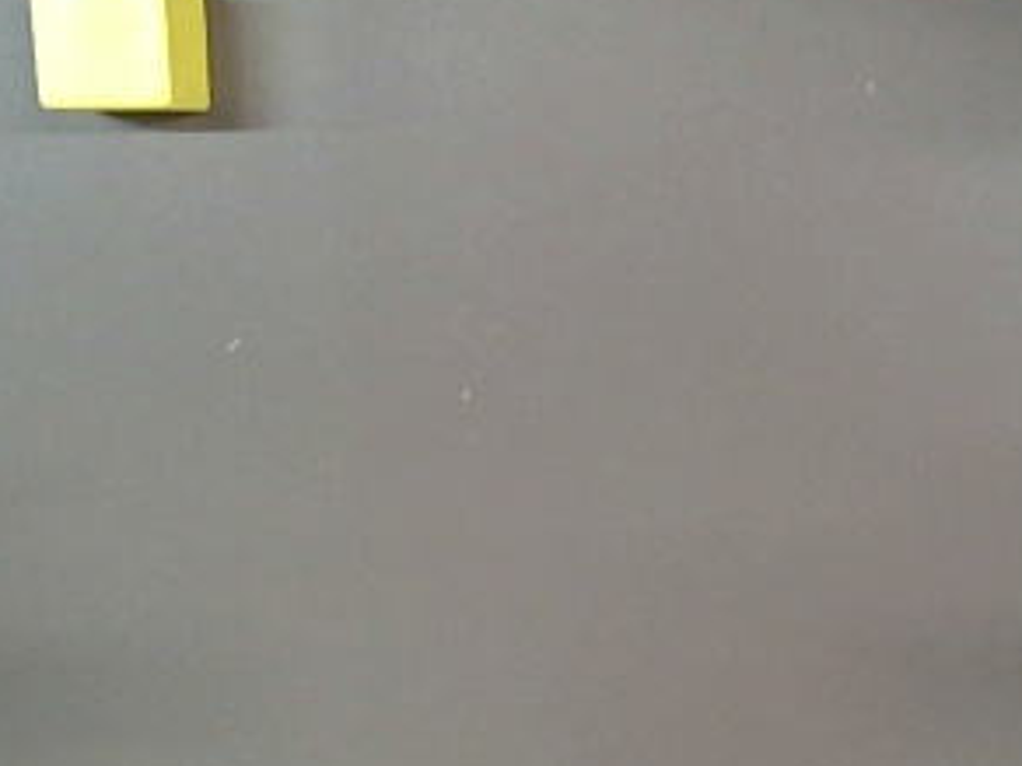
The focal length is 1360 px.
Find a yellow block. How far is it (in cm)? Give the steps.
Location: (117, 36)
Edge pixels: (33, 40), (204, 40)
Size in the image = 204 − 33 = 171 px
Real size ≈ 6.0 cm
Distance = focal length × real size / size in the image = 1360 × 6.0 / 171 = 47.7 cm
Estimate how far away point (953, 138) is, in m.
0.555
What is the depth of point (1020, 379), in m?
0.575
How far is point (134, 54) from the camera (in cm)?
48.9
